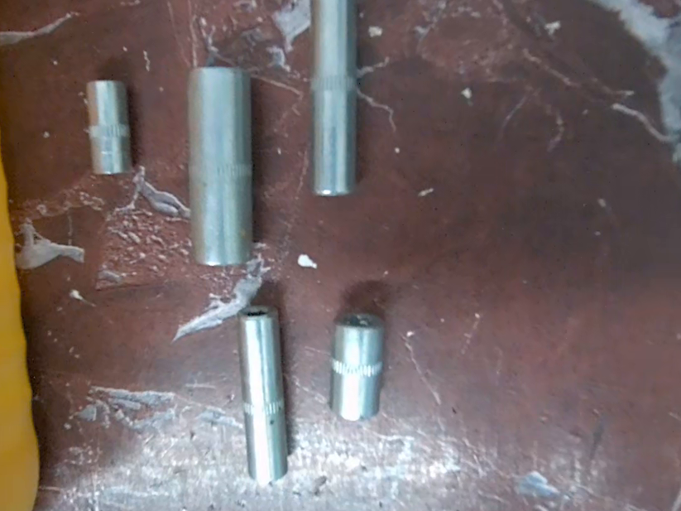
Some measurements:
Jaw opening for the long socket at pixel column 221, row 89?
1.6 cm
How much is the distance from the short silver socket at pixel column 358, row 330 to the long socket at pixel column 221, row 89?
6.9 cm
